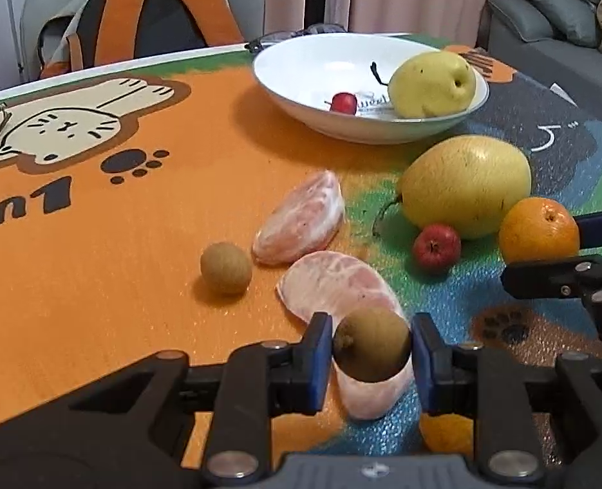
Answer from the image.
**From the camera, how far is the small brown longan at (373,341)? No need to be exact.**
133 millimetres

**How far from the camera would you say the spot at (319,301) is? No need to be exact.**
226 millimetres

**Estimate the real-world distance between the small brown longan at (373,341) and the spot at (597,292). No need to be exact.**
91 millimetres

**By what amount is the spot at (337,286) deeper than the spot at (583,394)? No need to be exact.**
153 millimetres

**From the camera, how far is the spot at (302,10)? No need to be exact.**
1568 millimetres

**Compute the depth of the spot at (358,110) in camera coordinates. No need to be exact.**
394 millimetres

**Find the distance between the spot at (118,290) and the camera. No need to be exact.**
245 millimetres

